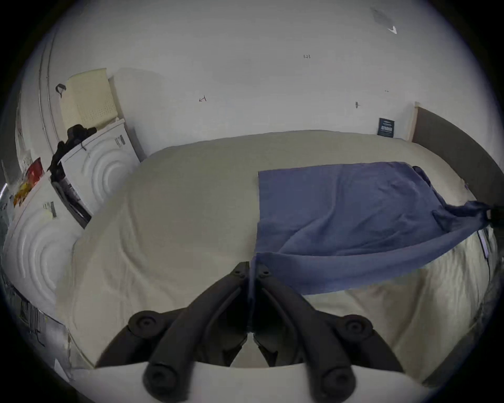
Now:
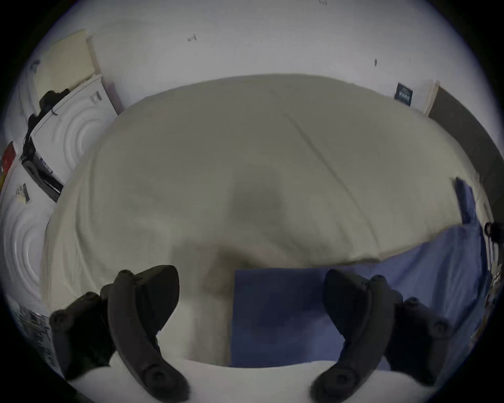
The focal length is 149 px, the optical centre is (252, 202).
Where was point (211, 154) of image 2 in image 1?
[232, 214]
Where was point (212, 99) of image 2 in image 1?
[225, 165]
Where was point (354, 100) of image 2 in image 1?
[332, 156]
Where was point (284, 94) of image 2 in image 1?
[277, 161]
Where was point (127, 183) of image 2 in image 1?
[175, 228]
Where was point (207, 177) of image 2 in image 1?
[231, 228]
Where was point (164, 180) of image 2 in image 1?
[204, 228]
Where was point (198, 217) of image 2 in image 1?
[228, 249]
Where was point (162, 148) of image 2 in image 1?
[197, 206]
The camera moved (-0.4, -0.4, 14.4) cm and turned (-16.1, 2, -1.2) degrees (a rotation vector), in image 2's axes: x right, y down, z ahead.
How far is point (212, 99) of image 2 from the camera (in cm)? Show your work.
Match in image 1: (225, 165)
Lens distortion: too large to triangulate
Depth by eye ≈ 32.4 cm
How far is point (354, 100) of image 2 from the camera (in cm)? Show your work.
Match in image 1: (332, 156)
Lens distortion: too large to triangulate
Depth by eye ≈ 30.0 cm
